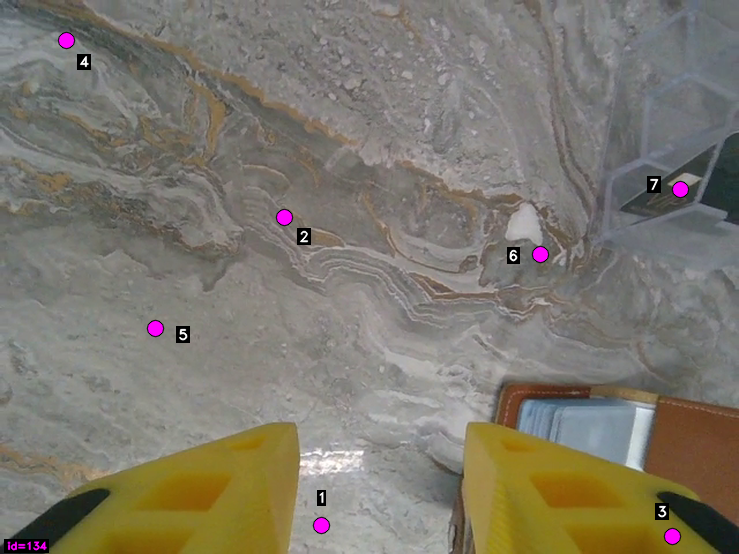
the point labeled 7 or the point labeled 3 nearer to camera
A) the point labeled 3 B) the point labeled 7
A) the point labeled 3
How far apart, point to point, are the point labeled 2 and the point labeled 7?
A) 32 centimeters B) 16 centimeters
B) 16 centimeters
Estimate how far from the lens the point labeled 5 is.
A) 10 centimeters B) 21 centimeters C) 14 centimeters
C) 14 centimeters
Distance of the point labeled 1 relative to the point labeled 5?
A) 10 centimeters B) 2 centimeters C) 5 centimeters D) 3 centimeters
A) 10 centimeters
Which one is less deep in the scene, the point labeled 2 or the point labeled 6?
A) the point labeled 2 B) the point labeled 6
A) the point labeled 2
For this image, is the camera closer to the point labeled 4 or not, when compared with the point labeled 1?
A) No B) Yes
B) Yes
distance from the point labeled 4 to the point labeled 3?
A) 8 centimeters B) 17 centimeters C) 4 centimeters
B) 17 centimeters
